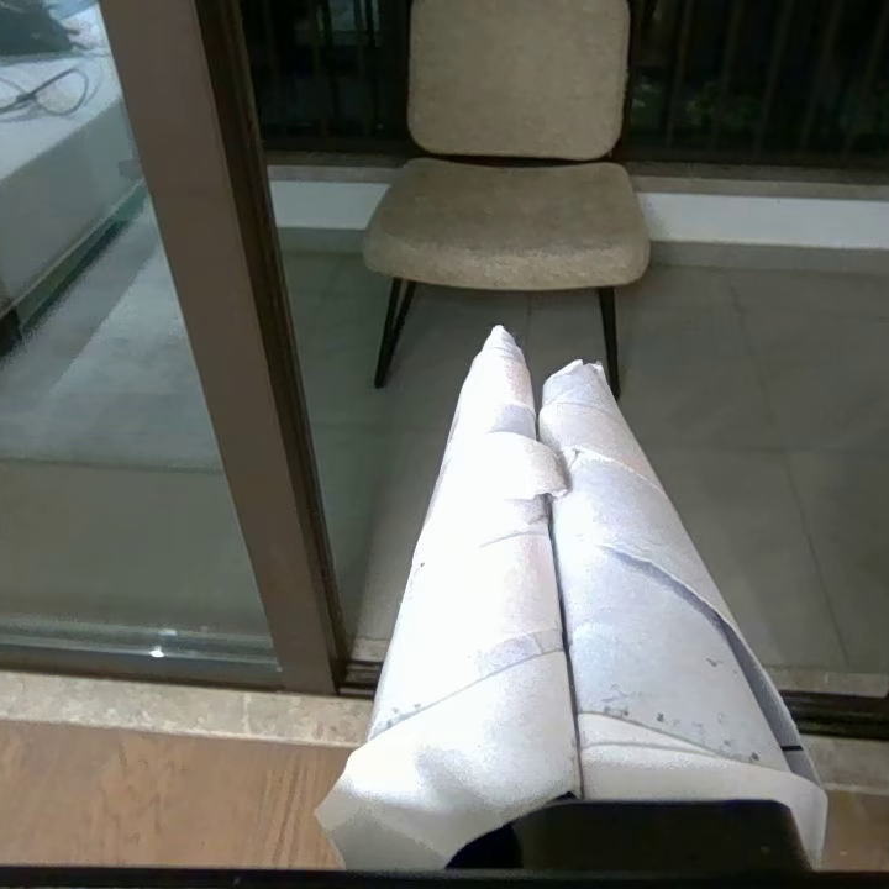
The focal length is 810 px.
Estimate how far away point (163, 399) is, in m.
0.953
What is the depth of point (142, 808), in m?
1.206
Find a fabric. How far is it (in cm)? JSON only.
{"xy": [478, 226], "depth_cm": 180.8}
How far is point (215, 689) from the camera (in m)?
1.344
